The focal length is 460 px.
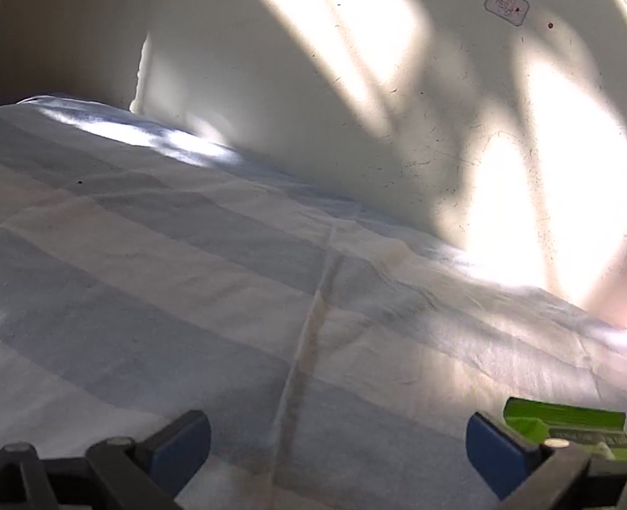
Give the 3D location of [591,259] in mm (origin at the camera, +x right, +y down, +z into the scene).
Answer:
(266, -2, 389)

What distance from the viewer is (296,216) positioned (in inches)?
13.71

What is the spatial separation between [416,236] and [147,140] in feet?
0.83

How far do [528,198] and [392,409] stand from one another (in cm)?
26.7

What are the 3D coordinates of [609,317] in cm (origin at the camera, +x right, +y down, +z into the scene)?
(30.6, 5.7, 40.5)

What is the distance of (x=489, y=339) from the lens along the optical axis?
0.29 m

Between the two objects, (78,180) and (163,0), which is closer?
(78,180)

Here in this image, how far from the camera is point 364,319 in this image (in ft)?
0.86

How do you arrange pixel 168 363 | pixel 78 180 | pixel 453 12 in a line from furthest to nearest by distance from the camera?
pixel 453 12 > pixel 78 180 > pixel 168 363

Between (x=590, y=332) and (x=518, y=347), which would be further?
(x=590, y=332)

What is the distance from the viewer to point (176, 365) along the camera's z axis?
191 millimetres

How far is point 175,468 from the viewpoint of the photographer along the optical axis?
0.10 m

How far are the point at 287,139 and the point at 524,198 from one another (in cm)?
22.2

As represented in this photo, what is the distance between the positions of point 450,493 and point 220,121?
377mm

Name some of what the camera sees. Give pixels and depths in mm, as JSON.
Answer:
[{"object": "striped blue bedsheet", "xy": [161, 295], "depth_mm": 226}, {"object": "white sunlit wall", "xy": [471, 97], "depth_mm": 361}]

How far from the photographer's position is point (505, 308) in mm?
336

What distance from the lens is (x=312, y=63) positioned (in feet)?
1.26

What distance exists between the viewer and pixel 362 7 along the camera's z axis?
13.82 inches
